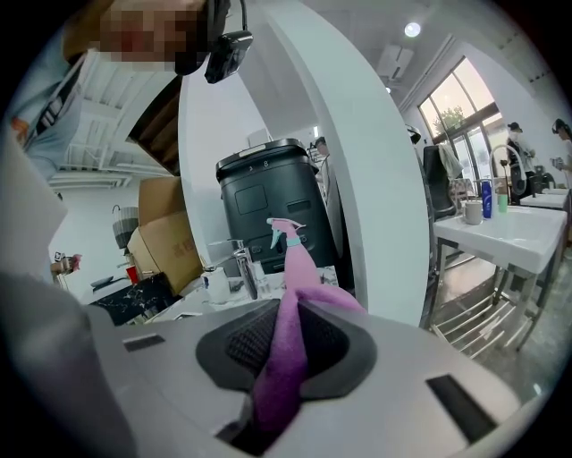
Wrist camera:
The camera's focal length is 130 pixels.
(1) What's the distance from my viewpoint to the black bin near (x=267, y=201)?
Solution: Measured from the camera, the black bin near (x=267, y=201) is 63.3 cm away.
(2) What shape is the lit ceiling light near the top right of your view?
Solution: Round
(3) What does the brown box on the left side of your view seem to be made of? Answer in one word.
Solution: Cardboard
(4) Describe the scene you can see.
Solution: A gripper at the bottom of the view is in front of a pink spray bottle and a purple cloth-like item, with a tap and a large black container behind them. To the right is a bright room with a white sink on a metal stand, large windows and people in the background. White walls surround the area, and part of a person shows at the upper left.
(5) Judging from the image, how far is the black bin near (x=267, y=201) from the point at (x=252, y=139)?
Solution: Between the black bin near (x=267, y=201) and the point at (x=252, y=139), the distance is 151.7 cm.
